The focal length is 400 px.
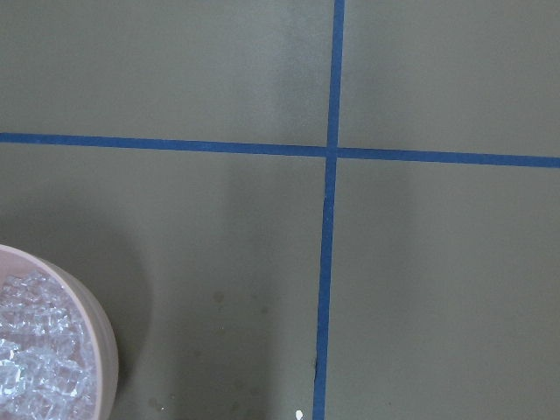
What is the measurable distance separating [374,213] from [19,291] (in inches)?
12.48

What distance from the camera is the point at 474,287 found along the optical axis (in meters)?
0.36

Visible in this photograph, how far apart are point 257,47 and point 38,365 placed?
343 millimetres

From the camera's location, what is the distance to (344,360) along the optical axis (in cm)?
35.5

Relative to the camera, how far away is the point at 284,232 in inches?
14.77

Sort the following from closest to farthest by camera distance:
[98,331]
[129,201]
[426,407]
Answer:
[98,331]
[426,407]
[129,201]

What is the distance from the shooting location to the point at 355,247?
370 millimetres

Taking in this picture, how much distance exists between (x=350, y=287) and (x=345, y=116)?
0.16m

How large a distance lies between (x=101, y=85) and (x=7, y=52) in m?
0.11

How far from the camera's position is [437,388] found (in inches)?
13.66

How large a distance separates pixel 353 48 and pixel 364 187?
0.14 metres

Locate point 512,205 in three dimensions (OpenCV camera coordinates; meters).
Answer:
(0.211, -0.003, 0.369)

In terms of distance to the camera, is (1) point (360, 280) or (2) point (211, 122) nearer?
(1) point (360, 280)

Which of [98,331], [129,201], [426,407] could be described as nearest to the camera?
[98,331]

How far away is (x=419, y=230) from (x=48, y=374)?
33.4 cm

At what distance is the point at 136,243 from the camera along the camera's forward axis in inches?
14.96

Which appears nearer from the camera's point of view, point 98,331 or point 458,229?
point 98,331

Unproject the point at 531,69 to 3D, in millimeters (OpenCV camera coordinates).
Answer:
(241, -134, 388)

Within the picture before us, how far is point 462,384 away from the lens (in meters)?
0.35

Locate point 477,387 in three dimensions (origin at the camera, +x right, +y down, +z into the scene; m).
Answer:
(0.168, 0.153, 0.345)

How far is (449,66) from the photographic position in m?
0.39

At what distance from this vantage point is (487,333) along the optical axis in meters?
0.35
